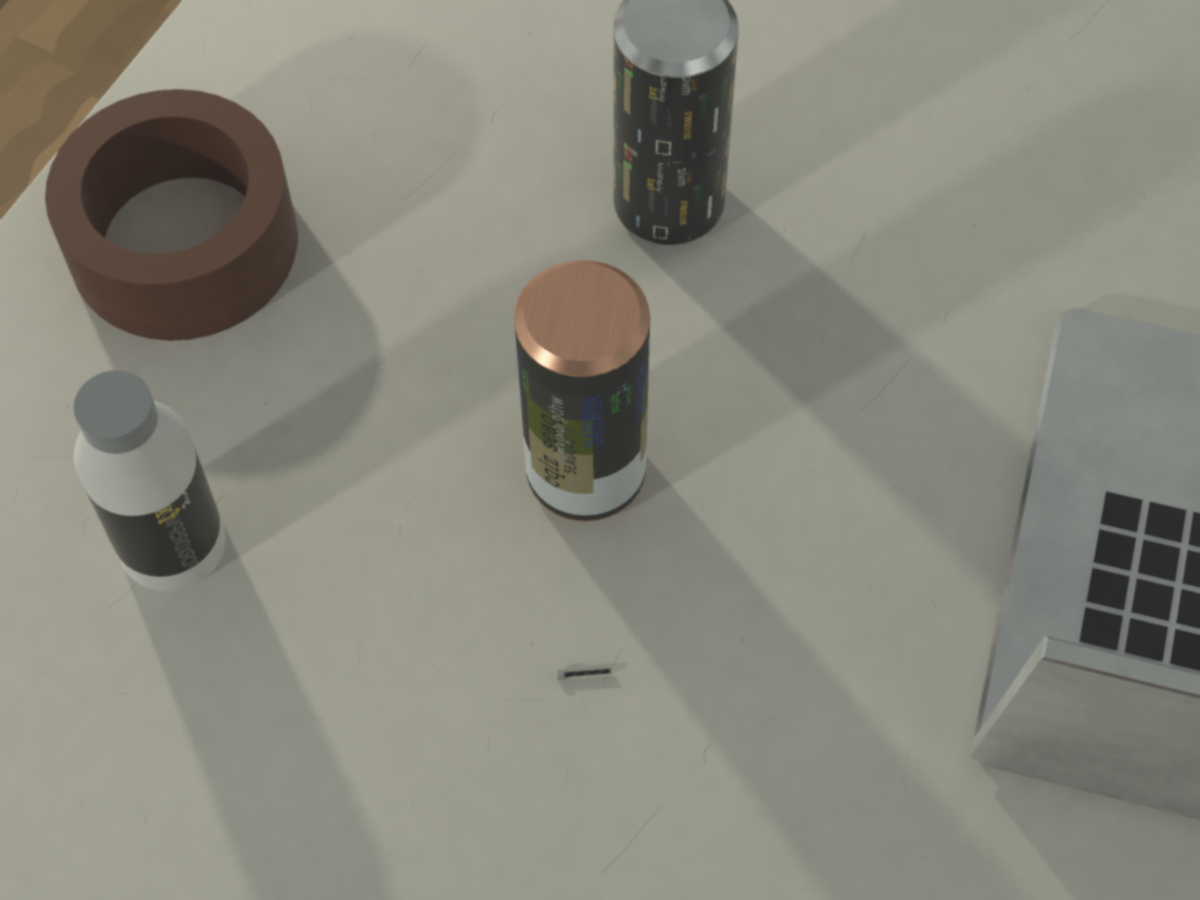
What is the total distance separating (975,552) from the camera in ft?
2.968

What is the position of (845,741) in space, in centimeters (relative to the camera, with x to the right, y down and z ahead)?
(10.2, 12.1, 86.4)

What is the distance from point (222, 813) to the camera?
2.790ft

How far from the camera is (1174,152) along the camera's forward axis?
3.300 ft

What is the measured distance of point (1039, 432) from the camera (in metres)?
0.919

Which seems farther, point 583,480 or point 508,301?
point 508,301

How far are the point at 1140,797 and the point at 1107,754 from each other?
0.247 ft

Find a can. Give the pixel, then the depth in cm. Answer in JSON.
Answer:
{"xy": [672, 116], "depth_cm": 89.0}

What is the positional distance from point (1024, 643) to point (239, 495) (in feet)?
1.137

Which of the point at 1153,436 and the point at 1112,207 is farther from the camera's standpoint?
the point at 1112,207

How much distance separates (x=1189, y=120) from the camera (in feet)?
3.330

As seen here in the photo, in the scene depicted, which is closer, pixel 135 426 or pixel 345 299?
pixel 135 426

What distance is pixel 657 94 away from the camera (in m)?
0.879

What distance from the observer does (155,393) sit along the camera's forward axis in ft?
3.101

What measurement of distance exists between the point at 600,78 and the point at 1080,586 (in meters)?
0.349

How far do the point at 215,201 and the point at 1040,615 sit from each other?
1.418 feet

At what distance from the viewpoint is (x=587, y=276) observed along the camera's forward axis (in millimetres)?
814

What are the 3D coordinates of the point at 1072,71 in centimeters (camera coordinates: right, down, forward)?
(23.4, -18.8, 103.0)
